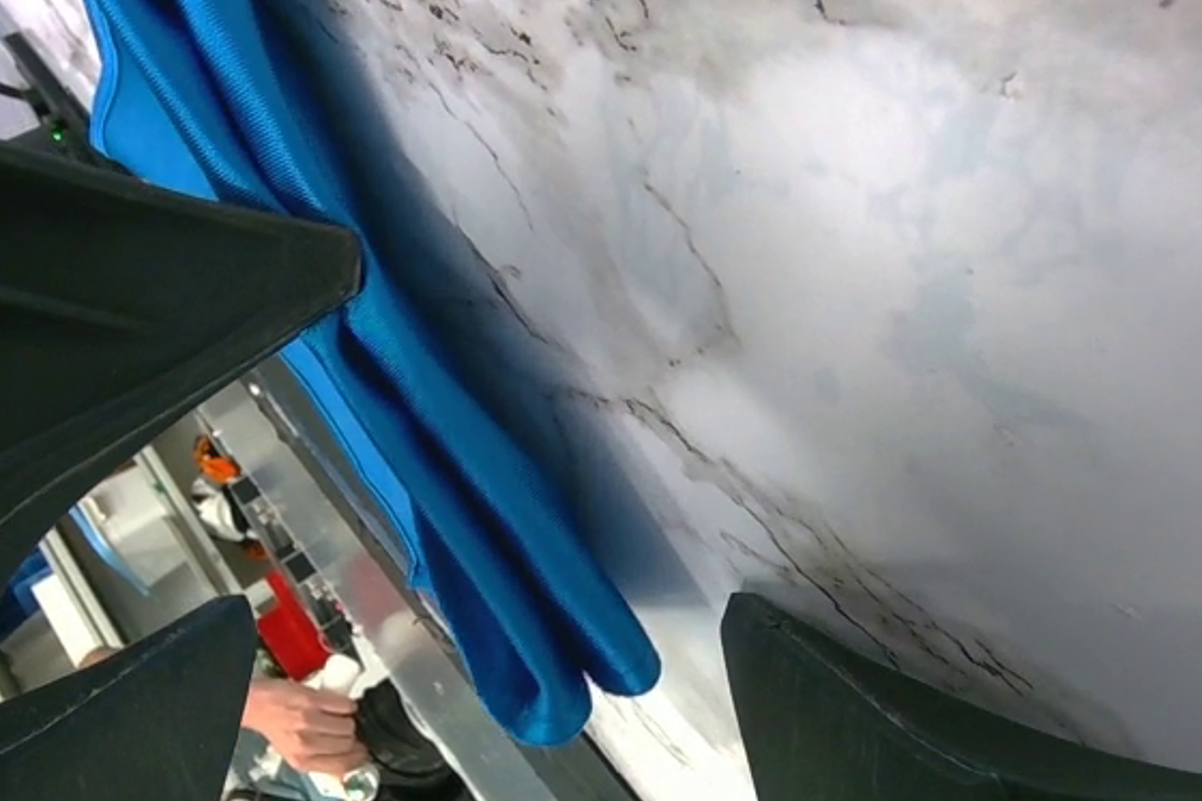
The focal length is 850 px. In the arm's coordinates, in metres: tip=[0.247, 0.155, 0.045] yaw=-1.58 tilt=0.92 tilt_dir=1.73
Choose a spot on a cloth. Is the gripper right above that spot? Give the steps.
Cloth: at (207, 112)
Where the gripper would land: (551, 568)
Gap right in the picture: about -0.094 m
Gap up in the picture: about 0.046 m
Picture right, in the arm's axes = (cos(yaw), sin(yaw)) = (cos(-1.58), sin(-1.58)) = (-0.009, -1.000)
Picture up, in the arm's axes = (-sin(yaw), cos(yaw)) = (1.000, -0.009)
Move = gap right * picture right + gap up * picture up = -0.094 * (-0.009, -1.000) + 0.046 * (1.000, -0.009) = (0.047, 0.094) m
Target = tip + move = (0.247, 0.155) + (0.047, 0.094) = (0.294, 0.249) m
Length of the move = sqrt(0.047^2 + 0.094^2) = 0.105 m
Lined up (within 0.02 m)? 0.105 >= 0.02, so no
